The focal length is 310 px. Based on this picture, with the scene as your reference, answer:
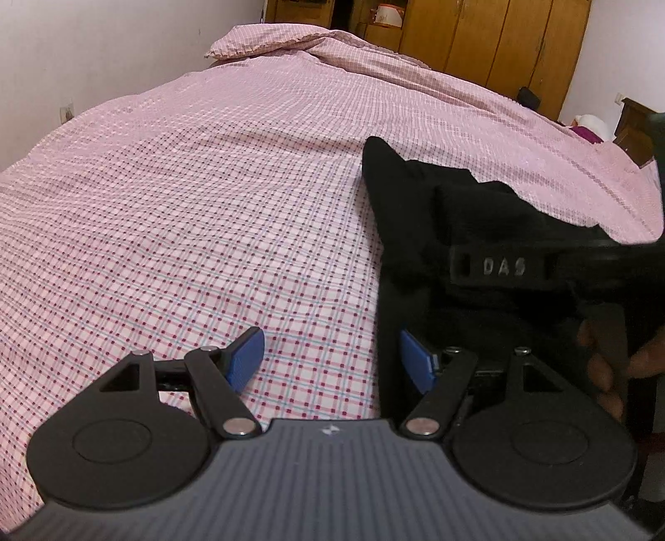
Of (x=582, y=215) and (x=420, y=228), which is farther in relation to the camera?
(x=582, y=215)

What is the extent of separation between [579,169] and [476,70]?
213.5cm

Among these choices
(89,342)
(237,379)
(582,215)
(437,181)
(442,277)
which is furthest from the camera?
(582,215)

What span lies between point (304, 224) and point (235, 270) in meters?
0.066

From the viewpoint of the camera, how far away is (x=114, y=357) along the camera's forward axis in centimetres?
12.9

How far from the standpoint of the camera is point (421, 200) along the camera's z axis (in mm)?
246

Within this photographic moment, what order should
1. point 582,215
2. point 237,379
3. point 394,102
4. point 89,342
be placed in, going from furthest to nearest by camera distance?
1. point 394,102
2. point 582,215
3. point 89,342
4. point 237,379

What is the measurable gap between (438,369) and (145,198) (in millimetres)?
245

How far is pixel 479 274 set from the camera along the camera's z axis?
14.0 cm

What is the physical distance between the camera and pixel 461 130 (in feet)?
1.716

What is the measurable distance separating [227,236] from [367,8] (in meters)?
3.265

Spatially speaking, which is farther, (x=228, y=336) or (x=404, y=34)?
(x=404, y=34)

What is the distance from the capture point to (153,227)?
198 mm

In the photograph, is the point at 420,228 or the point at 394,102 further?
the point at 394,102

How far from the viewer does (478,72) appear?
213.3cm

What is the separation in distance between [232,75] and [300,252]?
610 millimetres

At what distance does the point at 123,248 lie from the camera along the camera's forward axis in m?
0.179

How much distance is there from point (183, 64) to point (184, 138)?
2.163m

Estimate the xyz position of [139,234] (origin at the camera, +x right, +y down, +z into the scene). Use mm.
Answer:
(-137, -20, 190)

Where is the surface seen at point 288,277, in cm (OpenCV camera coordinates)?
(-2.7, 0.9, 18.9)

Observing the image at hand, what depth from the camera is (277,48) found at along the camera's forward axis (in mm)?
823

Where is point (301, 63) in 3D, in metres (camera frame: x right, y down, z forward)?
(-0.087, -0.560, 0.747)

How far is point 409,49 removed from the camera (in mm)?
2167
